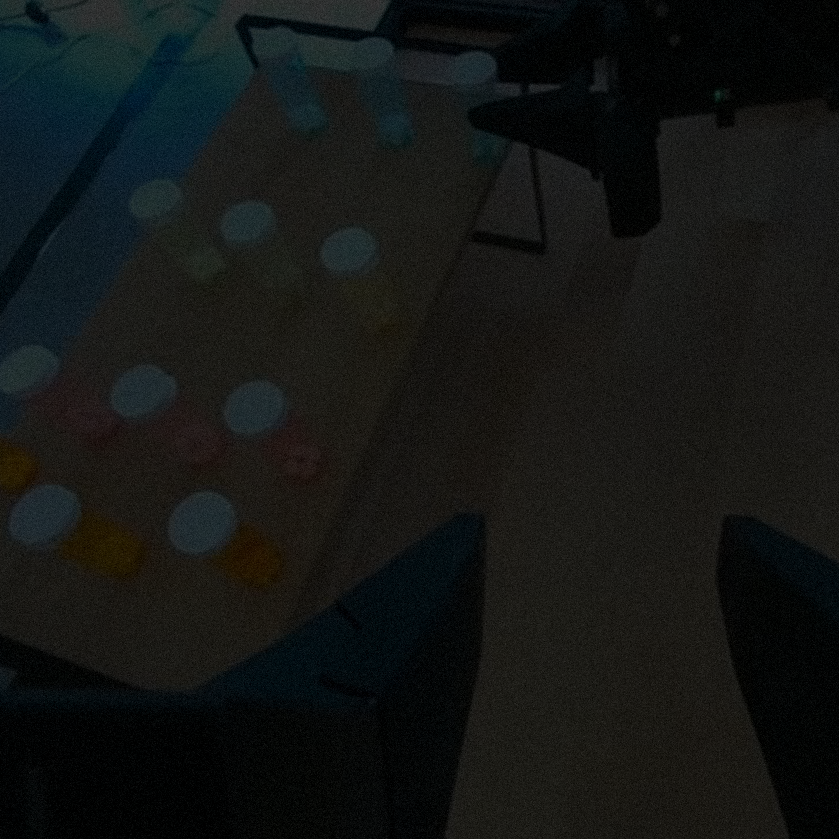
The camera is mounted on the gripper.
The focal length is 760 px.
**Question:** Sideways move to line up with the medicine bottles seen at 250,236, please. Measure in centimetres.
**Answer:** left 15.4

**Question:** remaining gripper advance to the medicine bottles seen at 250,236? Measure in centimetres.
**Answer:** 29.0

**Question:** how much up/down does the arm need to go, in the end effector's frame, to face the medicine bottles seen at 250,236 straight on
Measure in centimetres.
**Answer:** up 1.7

